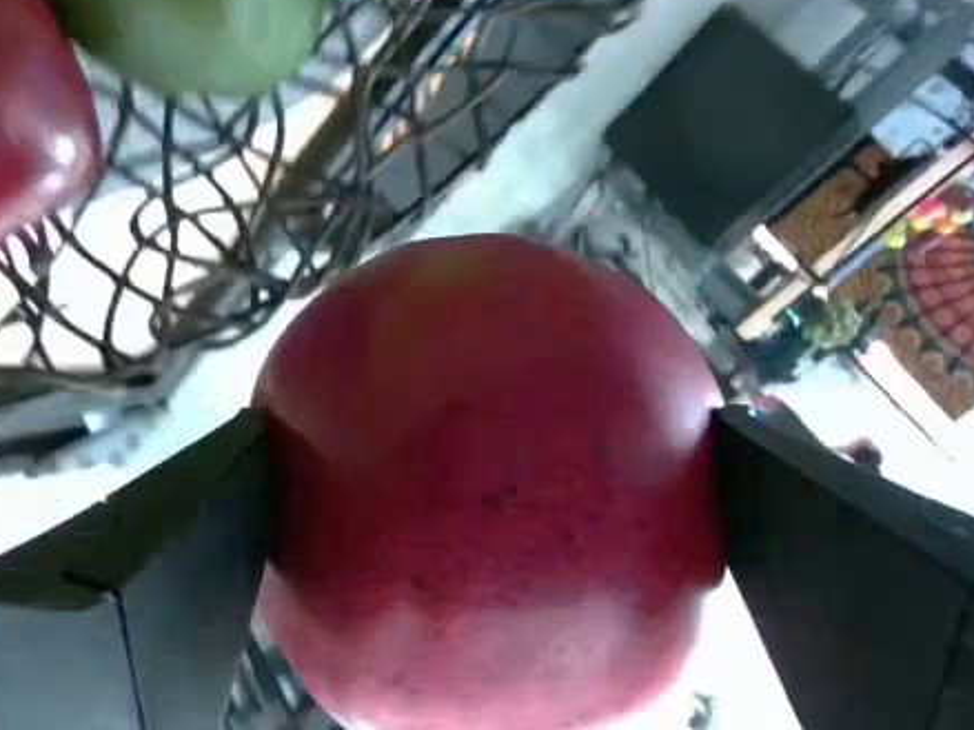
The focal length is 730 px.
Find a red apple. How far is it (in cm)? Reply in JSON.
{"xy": [491, 464], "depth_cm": 8.6}
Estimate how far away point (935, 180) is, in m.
2.757
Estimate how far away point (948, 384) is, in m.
3.023
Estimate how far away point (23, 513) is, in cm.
44.2
